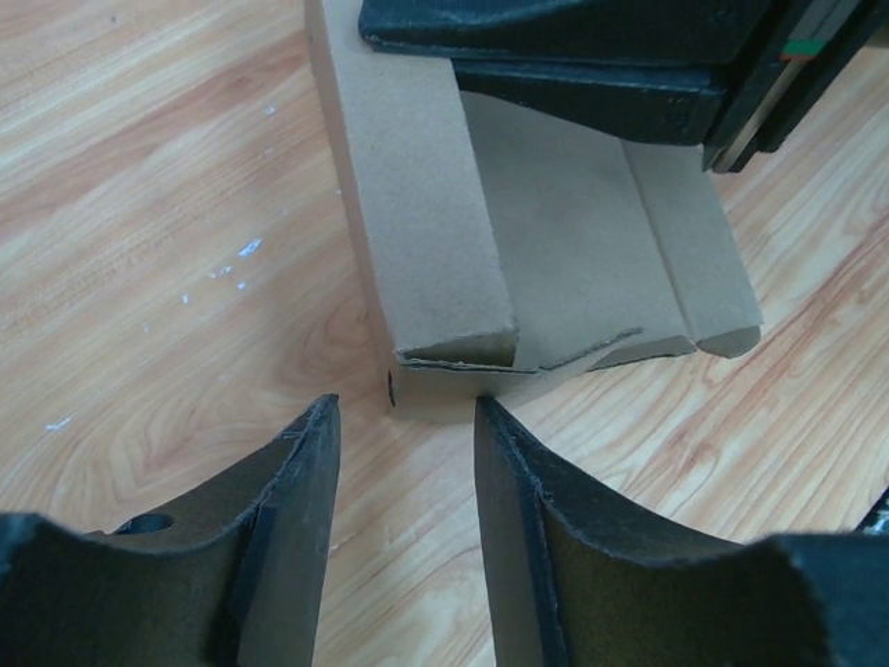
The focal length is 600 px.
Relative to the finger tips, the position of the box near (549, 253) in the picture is higher.
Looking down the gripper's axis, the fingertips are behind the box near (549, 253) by 0.079 metres.
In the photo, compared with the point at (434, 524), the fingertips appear higher.
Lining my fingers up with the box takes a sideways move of 0.051 metres to the right.
